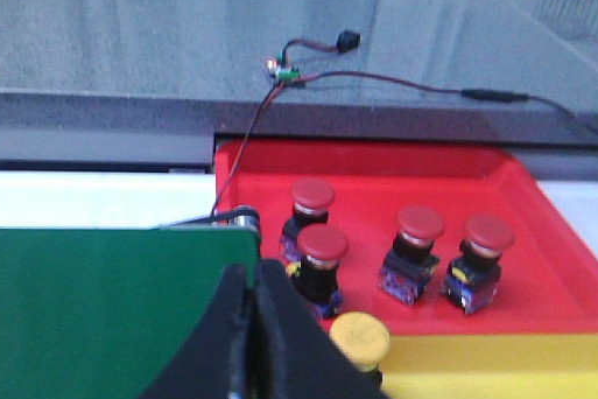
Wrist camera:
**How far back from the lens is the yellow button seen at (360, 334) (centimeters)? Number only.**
35.6

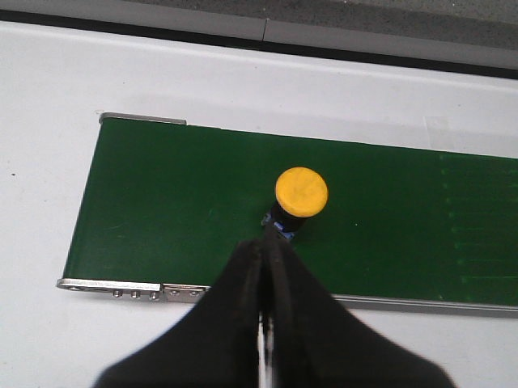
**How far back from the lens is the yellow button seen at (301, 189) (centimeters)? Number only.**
28.6

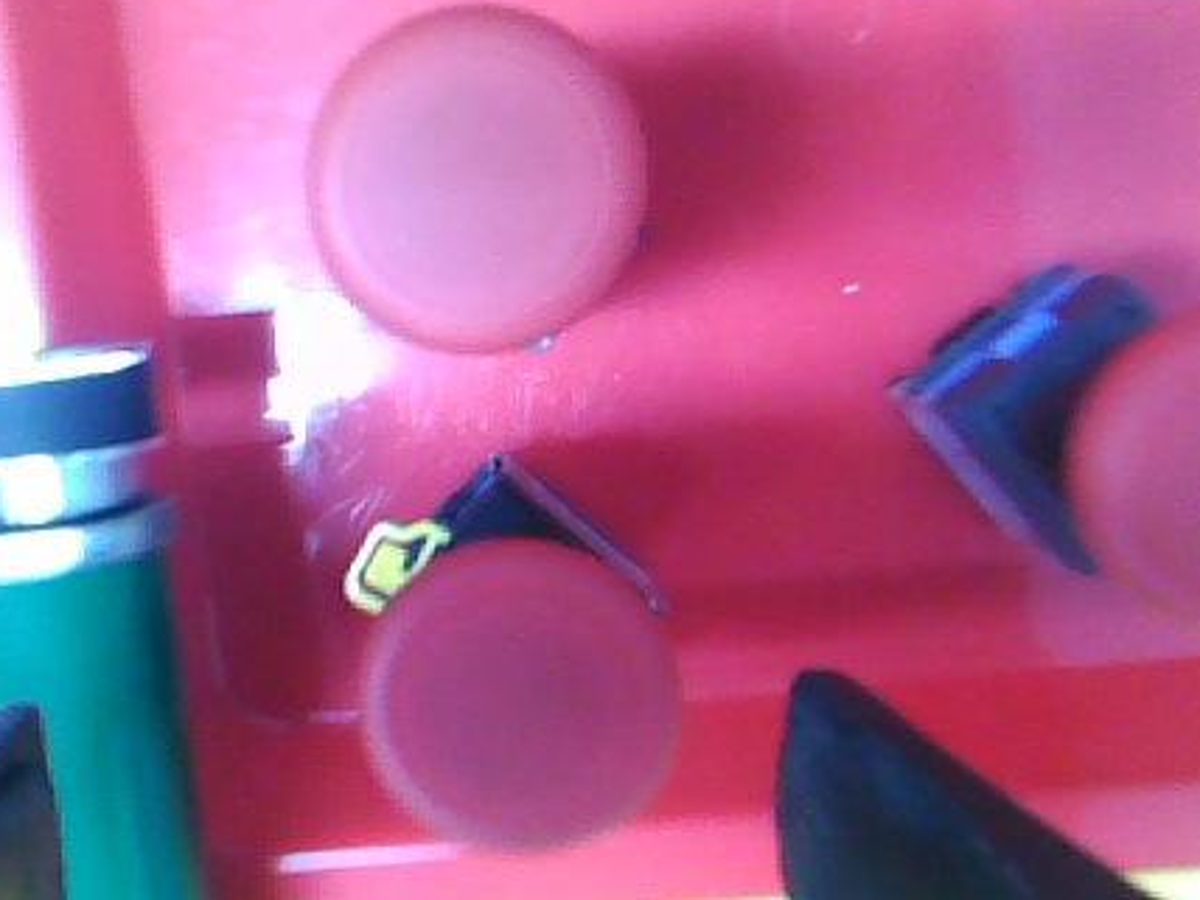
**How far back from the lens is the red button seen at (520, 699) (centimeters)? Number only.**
16.1

